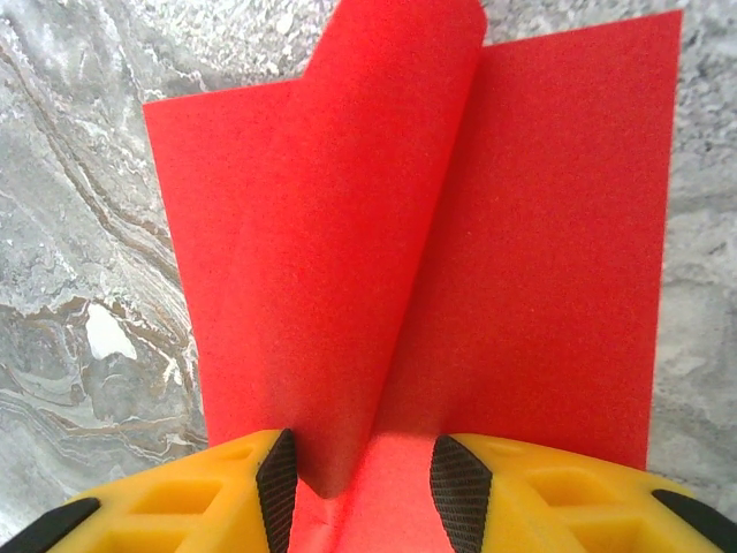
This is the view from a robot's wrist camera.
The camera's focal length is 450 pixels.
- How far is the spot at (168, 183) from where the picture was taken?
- about 85 mm
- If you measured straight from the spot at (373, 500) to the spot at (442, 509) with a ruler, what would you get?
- about 14 mm
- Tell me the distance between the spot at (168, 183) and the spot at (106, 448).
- about 86 mm
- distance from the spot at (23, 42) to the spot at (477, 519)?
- about 129 mm
